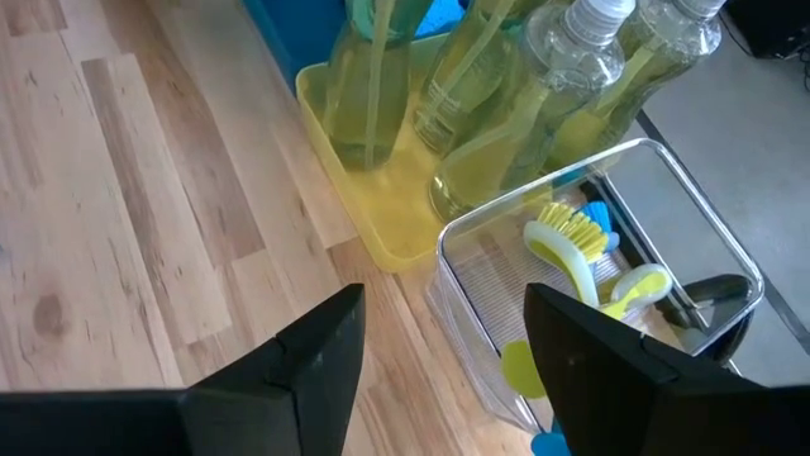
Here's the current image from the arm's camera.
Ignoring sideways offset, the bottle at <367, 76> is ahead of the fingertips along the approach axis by 0.23 m.
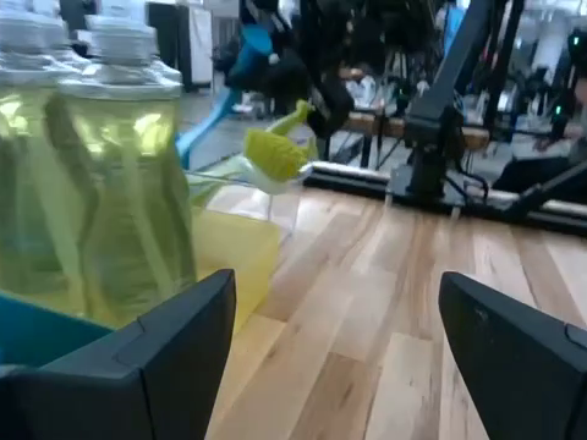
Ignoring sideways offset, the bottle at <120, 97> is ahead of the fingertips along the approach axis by 0.12 m.
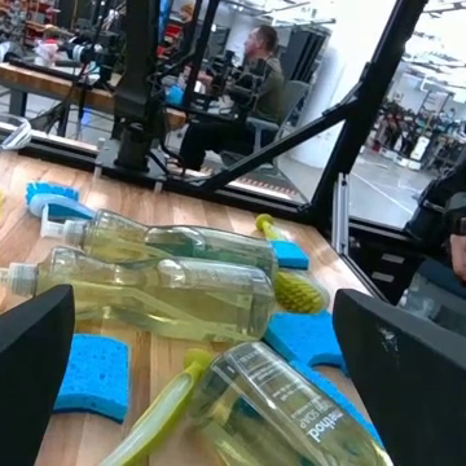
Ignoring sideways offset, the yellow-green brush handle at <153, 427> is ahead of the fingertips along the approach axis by 0.13 m.
